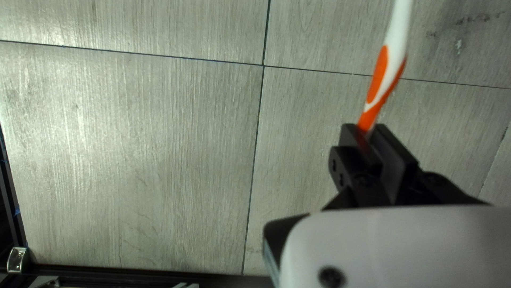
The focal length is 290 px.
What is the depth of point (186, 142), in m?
0.354
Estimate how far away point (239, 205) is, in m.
0.388
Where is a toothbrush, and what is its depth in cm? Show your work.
Pixel: (391, 58)
Edges: (376, 64), (402, 72)
Apparent size = sqrt((402 - 376)^2 + (72 - 64)^2) = 27 px
Real size: about 1.1 cm
Depth = focal length * real size / apparent size = 290 * 1.1 / 27 = 11.8 cm
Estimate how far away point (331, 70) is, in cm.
32.6
